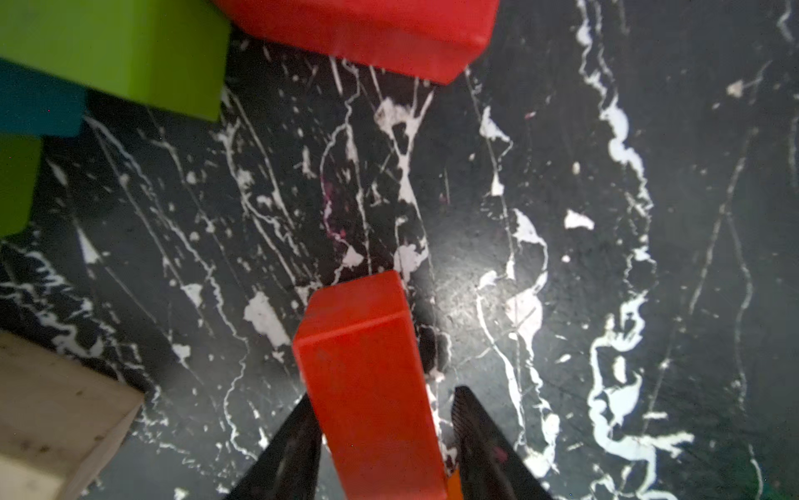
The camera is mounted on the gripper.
How far would the fingers have to move in a straight line to touch the red brick located at (355, 330) in meters? Just the number.

0.045

Quick one: depth of the green brick located at (129, 48) in meters? Just the number.

0.050

Which way must you shift to be aligned with the green brick located at (129, 48): left or right?

left

